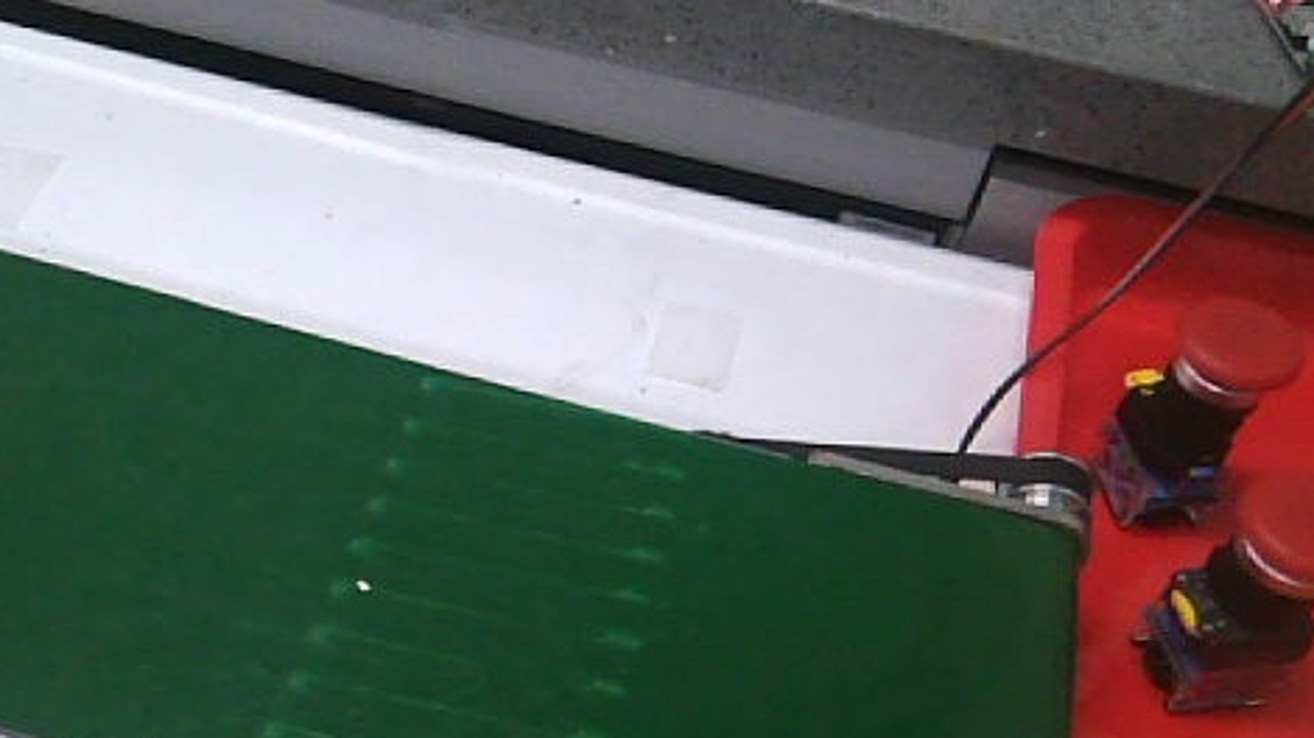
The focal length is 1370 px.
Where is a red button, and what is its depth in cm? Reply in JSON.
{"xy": [1237, 342], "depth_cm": 41.6}
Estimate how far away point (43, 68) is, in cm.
59.2
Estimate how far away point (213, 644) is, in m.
0.342
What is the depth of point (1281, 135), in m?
0.469
